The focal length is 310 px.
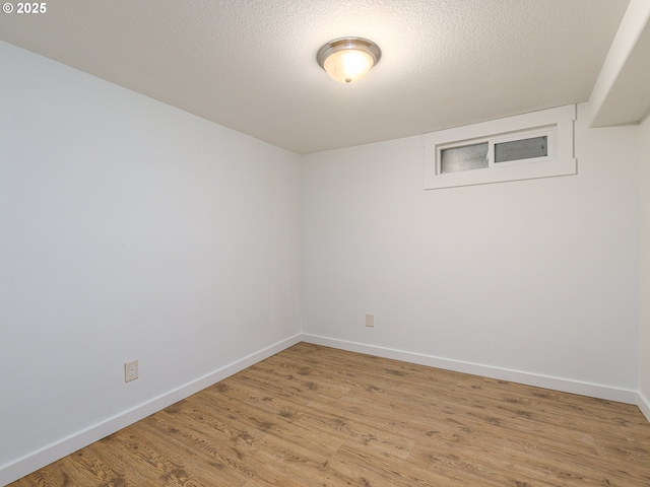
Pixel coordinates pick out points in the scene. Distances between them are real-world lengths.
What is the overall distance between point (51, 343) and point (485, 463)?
2.49m

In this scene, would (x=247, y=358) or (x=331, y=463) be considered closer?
(x=331, y=463)

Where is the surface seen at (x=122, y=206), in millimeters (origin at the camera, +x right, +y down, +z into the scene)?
(-1351, -247, 2094)

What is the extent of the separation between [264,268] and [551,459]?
2612 mm

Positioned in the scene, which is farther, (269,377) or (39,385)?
(269,377)

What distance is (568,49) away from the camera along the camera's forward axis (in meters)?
1.71

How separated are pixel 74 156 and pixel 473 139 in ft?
9.99

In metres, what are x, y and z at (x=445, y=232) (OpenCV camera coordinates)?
(1.14, -0.10, 2.98)

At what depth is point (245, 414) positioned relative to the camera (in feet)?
7.25

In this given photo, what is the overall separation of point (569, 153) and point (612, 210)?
525 mm

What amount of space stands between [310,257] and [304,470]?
2371 mm

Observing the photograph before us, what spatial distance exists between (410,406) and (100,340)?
84.6 inches

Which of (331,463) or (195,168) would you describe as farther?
(195,168)

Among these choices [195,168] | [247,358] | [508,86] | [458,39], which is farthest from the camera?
[247,358]

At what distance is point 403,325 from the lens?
321cm

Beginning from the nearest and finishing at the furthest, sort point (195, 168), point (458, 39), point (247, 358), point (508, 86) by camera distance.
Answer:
point (458, 39)
point (508, 86)
point (195, 168)
point (247, 358)

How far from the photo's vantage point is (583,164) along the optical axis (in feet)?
7.93

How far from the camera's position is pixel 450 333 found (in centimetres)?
297

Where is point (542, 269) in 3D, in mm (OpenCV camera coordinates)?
(1782, 212, 2568)

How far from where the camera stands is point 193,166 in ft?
8.40

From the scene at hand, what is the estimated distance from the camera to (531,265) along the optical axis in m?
2.61

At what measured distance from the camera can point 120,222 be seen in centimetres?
208

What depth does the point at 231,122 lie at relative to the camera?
2750 mm
